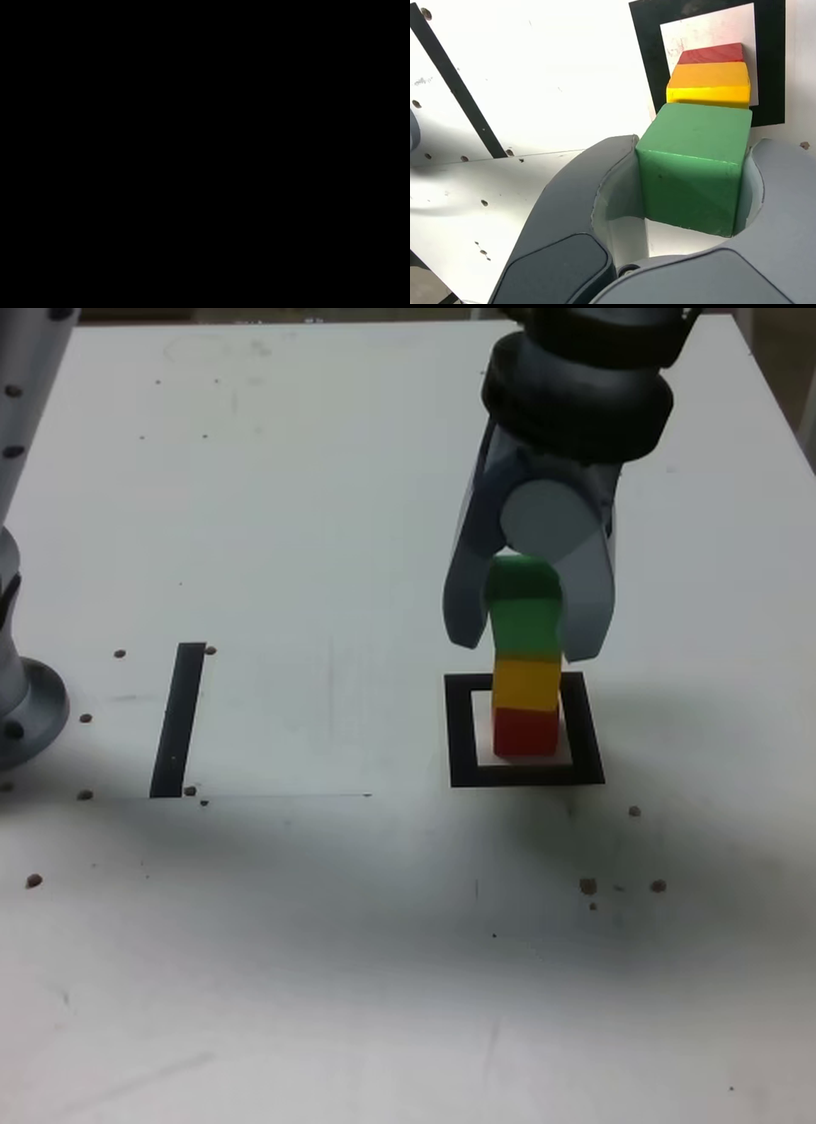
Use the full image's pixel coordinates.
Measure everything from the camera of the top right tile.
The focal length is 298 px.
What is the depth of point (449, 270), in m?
0.505
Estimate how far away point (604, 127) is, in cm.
26.4
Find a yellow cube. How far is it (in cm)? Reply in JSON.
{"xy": [709, 85], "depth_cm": 14.3}
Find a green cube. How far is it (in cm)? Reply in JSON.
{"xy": [695, 170], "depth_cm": 10.4}
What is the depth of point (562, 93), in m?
0.254
